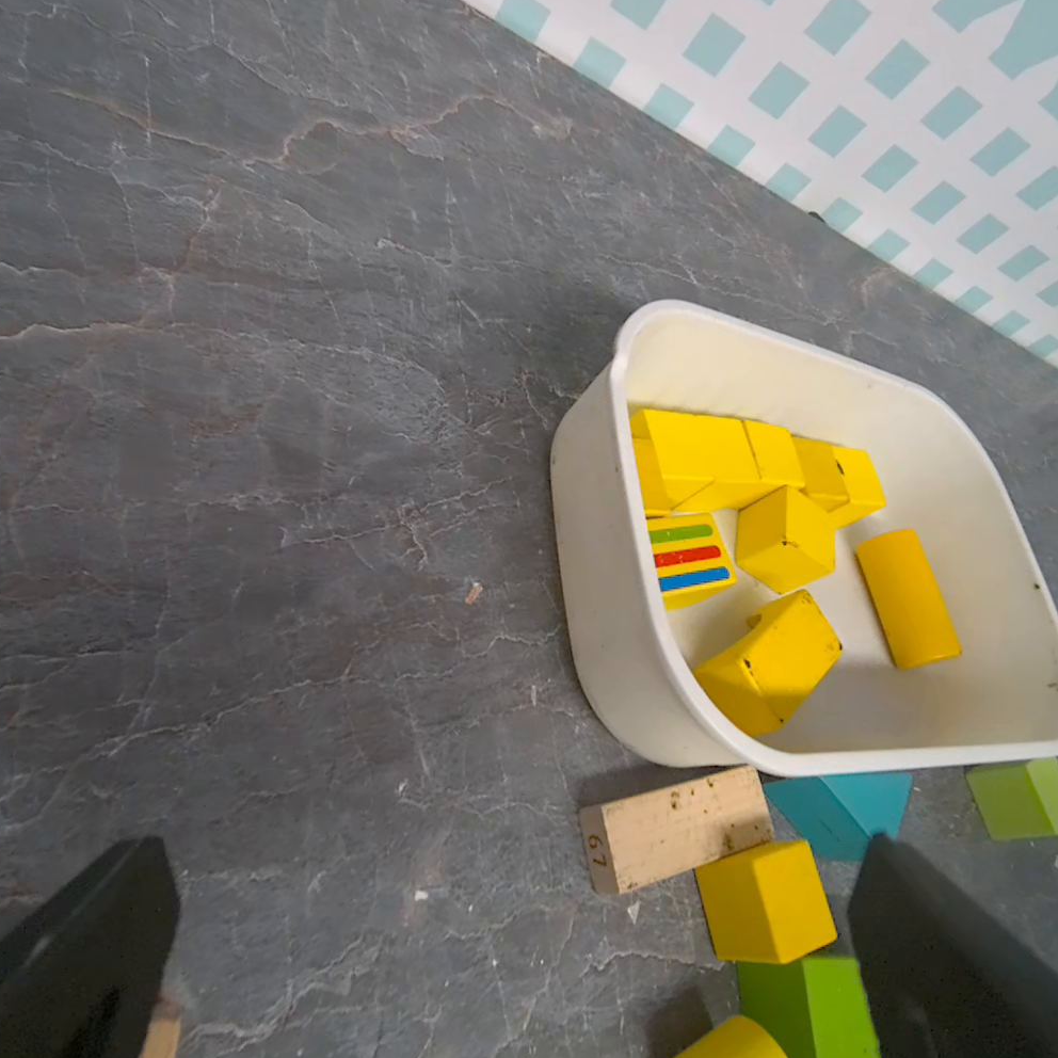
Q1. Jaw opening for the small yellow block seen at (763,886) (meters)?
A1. 0.040 m.

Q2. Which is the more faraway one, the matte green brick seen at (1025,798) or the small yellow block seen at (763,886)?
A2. The matte green brick.

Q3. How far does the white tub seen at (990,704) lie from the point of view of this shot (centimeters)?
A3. 32.6 cm.

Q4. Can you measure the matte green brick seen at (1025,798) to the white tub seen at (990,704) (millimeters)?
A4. 47 mm.

